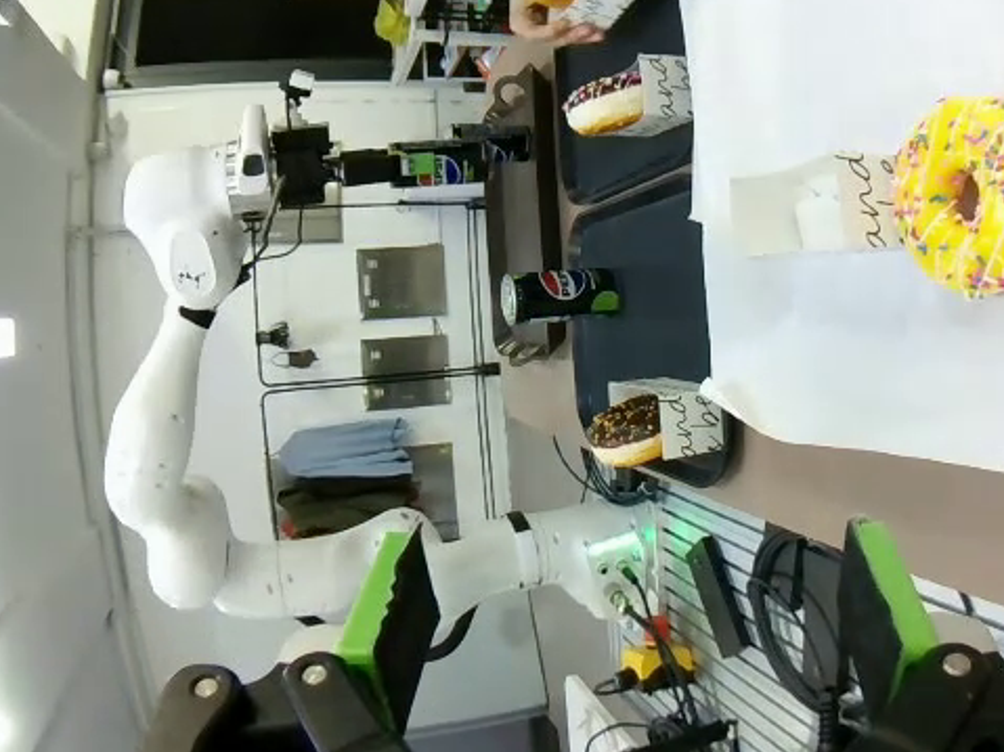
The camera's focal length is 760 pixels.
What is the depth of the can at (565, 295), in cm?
71.4
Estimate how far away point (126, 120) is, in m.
2.905
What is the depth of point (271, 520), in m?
3.045
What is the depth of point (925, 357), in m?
0.367
